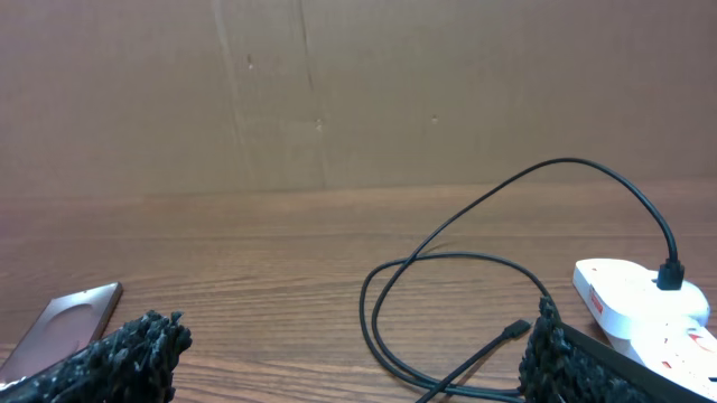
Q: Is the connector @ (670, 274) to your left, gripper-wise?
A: No
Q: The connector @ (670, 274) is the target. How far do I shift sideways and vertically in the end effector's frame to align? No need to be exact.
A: Right by 0.23 m; down by 0.09 m
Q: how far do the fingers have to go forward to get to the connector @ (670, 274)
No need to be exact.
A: Around 0.15 m
